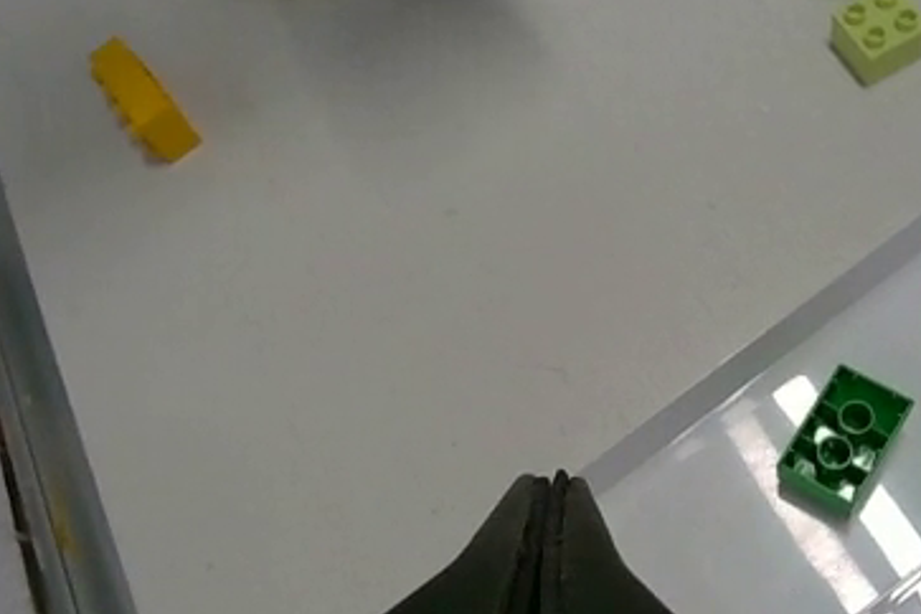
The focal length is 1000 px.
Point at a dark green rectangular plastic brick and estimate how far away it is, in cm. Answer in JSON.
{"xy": [851, 427], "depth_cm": 38.7}
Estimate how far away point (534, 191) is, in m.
0.465
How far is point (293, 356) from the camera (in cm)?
45.6
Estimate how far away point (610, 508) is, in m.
0.400
